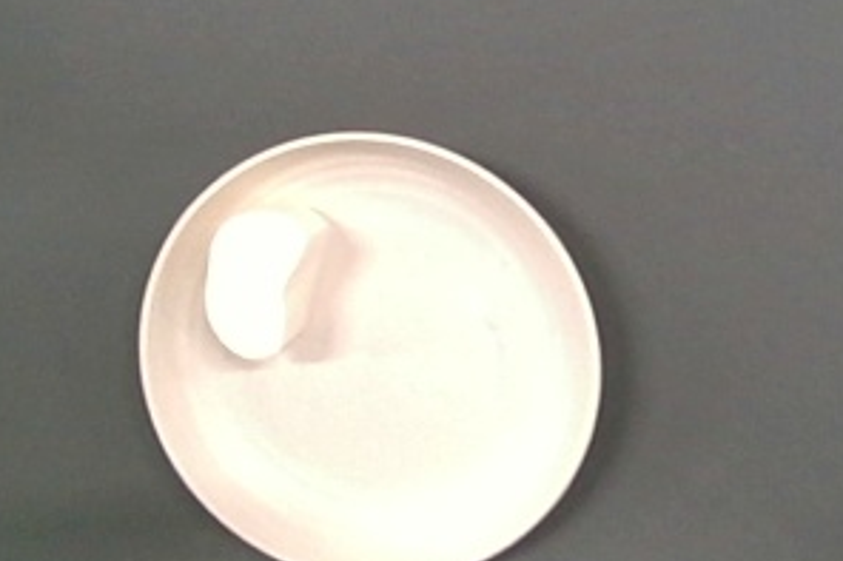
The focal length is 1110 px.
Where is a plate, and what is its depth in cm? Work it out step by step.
Location: (411, 434)
Edge pixels: (140, 358), (599, 358)
Size in the image = 599 - 140 = 459 px
True size: about 19.6 cm
Depth = focal length * true size / size in the image = 1110 * 19.6 / 459 = 47.4 cm
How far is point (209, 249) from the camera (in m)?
0.469
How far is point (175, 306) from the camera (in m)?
0.471
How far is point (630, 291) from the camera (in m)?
0.476
